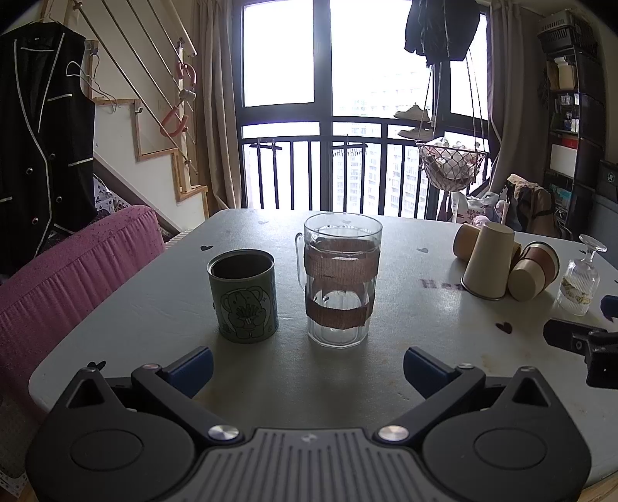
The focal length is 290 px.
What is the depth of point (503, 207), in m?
1.386
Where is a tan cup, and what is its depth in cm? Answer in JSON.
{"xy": [486, 277], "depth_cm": 36.8}
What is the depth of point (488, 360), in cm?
26.8
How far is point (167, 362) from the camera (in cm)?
27.4
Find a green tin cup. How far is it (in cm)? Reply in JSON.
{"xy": [250, 300], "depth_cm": 28.4}
